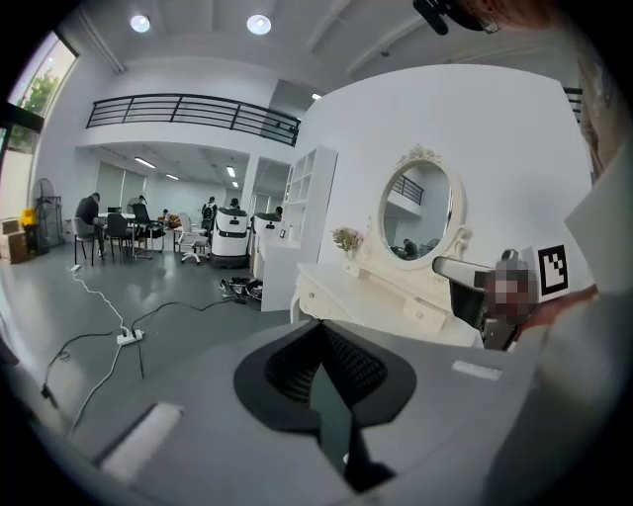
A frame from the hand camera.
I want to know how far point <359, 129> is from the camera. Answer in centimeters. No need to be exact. About 117 cm.
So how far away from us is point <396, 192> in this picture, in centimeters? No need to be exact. About 85 cm.
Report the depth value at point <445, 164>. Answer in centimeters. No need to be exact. About 54 cm.
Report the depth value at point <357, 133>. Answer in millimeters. About 1194 mm.
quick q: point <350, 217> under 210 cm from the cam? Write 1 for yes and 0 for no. 1
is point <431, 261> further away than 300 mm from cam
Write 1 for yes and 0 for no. 1
